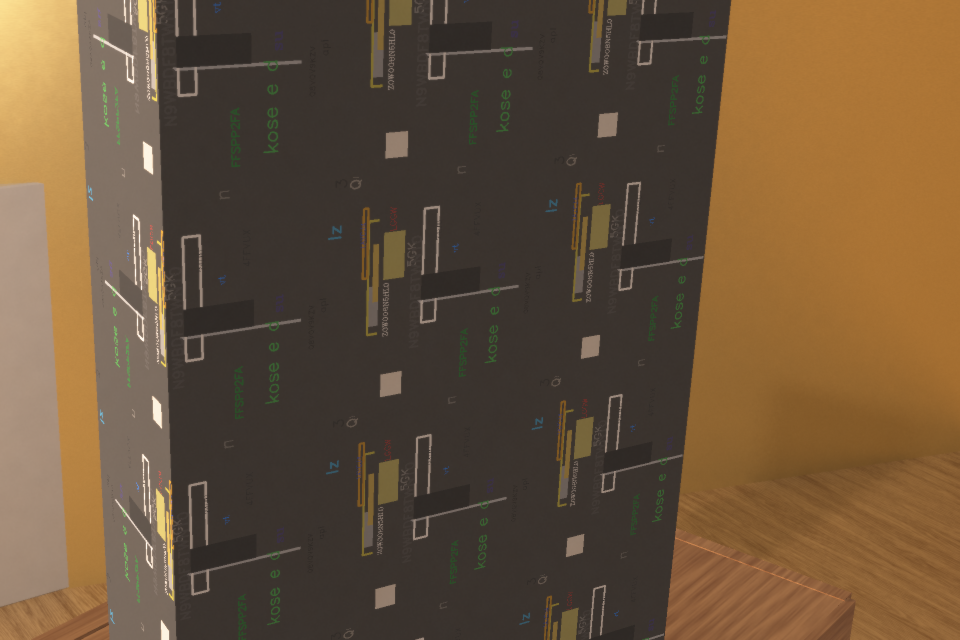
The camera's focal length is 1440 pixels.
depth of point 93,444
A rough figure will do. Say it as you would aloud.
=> Three thousand three hundred three millimetres
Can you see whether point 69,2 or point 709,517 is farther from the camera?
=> Point 709,517
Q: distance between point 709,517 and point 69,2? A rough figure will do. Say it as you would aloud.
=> Two thousand one hundred four millimetres
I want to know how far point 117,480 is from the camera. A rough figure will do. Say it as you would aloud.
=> Four hundred ten millimetres
